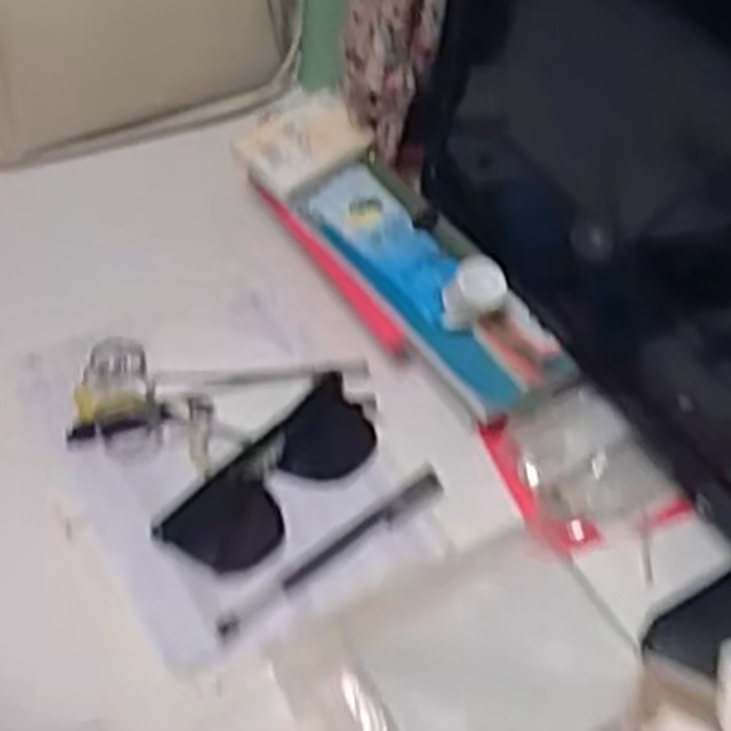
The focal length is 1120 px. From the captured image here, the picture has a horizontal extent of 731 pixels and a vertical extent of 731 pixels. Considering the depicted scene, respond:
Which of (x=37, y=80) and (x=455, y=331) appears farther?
(x=37, y=80)

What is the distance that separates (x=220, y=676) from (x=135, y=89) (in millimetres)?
408

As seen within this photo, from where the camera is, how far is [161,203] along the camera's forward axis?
2.306 ft

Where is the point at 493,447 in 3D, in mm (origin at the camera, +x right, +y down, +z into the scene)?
(69, 44, 616)

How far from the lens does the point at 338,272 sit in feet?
2.10

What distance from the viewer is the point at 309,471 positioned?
0.59m

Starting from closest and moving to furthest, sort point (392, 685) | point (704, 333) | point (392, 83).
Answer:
point (392, 685)
point (392, 83)
point (704, 333)

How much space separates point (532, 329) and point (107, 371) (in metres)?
0.23

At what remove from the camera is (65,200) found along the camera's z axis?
2.306ft

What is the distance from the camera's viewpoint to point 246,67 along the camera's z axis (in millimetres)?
760

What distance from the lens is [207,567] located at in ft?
1.82

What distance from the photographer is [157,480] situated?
575 millimetres

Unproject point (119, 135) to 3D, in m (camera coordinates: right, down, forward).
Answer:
(-0.164, -0.153, 0.732)

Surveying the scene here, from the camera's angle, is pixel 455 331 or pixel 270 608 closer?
pixel 270 608

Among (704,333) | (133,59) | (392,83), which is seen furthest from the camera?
(133,59)

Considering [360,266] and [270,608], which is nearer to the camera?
[270,608]

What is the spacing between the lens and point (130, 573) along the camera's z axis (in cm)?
55.2

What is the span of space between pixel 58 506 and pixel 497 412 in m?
0.24

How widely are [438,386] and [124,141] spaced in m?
0.28

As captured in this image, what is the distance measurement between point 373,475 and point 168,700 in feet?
0.51

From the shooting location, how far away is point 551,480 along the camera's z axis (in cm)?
60.6

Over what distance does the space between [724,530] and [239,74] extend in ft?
1.40

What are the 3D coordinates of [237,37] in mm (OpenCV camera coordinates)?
(-87, -221, 747)
